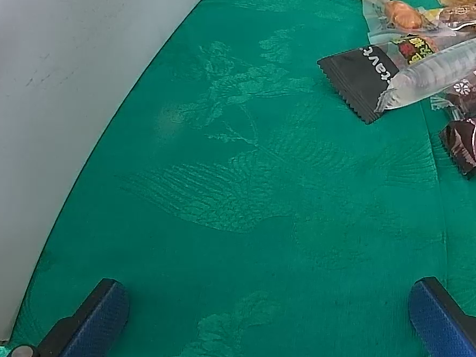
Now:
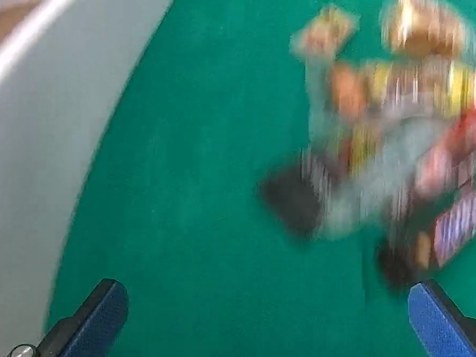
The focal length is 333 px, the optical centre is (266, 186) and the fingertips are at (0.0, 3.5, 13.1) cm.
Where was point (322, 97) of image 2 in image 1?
[380, 20]
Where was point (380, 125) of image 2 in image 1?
[436, 38]
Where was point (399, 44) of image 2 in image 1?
out of view
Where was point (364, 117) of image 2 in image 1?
[420, 31]
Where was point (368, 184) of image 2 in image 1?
[430, 70]
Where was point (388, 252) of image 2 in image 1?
[454, 133]
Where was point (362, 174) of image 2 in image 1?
[423, 65]
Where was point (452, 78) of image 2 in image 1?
out of view
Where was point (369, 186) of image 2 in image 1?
[431, 71]
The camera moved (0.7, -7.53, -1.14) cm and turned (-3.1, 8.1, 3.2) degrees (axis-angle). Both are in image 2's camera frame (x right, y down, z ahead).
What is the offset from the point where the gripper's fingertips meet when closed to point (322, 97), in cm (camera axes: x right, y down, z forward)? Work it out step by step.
In image 1: (380, 20)
Lens distortion: too large to triangulate
Estimated depth: about 23.2 cm
Right of the camera: about 4.1 cm
Down from the camera: about -6.4 cm
From the fingertips = (right, down, depth) - fingertips = (4.1, -6.4, 23.2) - (0.0, 3.5, 13.1) = (4.1, -9.9, 10.1) cm
If I closed now, would that point be between the fingertips? no
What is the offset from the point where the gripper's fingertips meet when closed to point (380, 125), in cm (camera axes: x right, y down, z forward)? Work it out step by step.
In image 1: (436, 38)
Lens distortion: too large to triangulate
Estimated depth: about 20.1 cm
Right of the camera: about 7.3 cm
Down from the camera: about -3.8 cm
From the fingertips = (right, down, depth) - fingertips = (7.3, -3.8, 20.1) - (0.0, 3.5, 13.1) = (7.3, -7.3, 7.0) cm
If I closed now, would that point be between the fingertips? no
